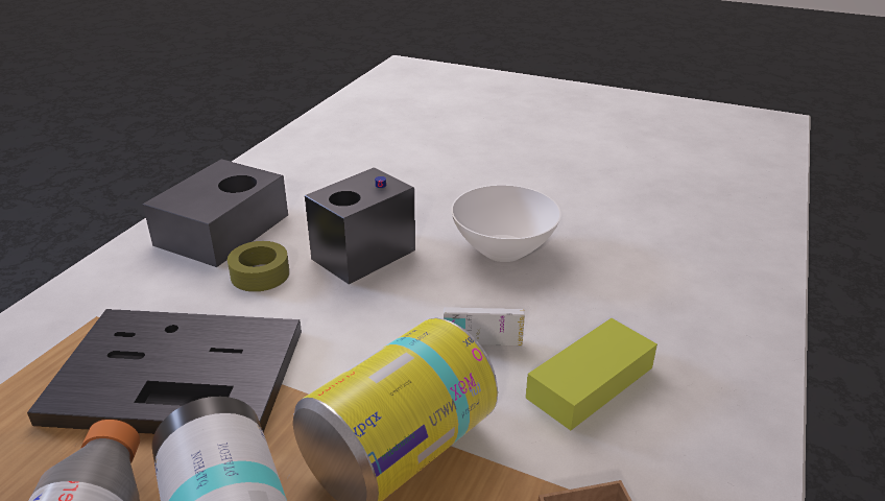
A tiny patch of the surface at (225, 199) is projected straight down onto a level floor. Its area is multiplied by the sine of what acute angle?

90°

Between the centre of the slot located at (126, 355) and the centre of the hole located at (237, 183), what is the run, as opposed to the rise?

208 millimeters

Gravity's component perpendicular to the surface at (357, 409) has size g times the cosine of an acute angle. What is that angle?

17°

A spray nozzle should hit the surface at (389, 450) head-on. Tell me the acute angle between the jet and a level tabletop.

28°

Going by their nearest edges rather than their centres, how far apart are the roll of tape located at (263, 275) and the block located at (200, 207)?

16 millimeters

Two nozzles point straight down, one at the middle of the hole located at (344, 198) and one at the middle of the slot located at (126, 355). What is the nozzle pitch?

202 millimeters

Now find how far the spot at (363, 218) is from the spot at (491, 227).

137 millimeters

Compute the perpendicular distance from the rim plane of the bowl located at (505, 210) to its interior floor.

39 millimeters

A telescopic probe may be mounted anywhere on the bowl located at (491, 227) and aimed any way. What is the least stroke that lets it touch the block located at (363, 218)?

32 millimeters

